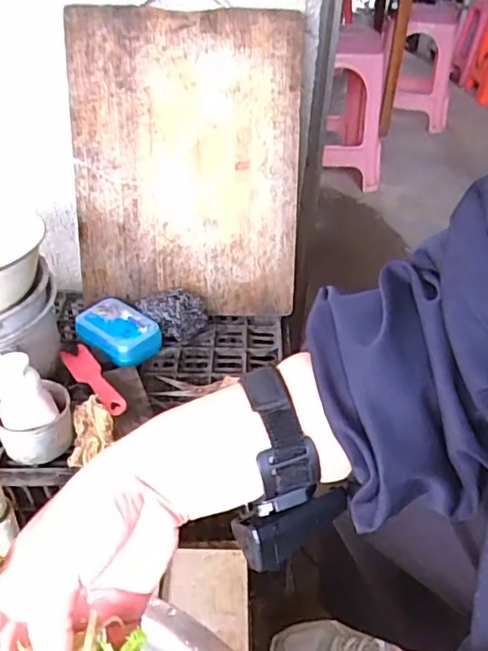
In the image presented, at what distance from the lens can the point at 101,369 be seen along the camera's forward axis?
725 millimetres

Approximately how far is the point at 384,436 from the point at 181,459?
110mm

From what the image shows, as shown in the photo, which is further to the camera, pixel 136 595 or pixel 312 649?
pixel 312 649

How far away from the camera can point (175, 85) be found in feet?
2.469

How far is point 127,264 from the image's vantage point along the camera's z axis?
0.824 metres

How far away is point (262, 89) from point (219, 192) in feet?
0.474

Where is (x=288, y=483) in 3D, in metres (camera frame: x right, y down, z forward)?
(0.025, 0.088, 0.316)

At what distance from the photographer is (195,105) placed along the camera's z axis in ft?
2.512

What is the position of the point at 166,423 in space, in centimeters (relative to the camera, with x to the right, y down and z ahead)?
(-4.4, 5.5, 32.4)

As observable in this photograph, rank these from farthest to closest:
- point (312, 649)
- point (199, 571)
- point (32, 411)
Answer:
point (312, 649) > point (32, 411) > point (199, 571)

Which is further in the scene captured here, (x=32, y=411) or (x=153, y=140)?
(x=153, y=140)

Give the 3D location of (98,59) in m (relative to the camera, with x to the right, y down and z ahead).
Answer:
(-0.184, -0.336, 0.732)

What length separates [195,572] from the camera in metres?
0.534

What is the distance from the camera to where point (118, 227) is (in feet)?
2.646

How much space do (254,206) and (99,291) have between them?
10.02 inches

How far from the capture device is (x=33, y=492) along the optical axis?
637 mm

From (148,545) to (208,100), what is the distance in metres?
0.615

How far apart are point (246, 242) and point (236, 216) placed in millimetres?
41

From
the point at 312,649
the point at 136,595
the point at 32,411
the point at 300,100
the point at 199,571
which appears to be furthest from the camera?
the point at 300,100

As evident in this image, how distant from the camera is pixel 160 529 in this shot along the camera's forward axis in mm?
307

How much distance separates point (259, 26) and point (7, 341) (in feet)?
1.606

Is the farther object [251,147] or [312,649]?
[251,147]

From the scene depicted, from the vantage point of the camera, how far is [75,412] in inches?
25.29
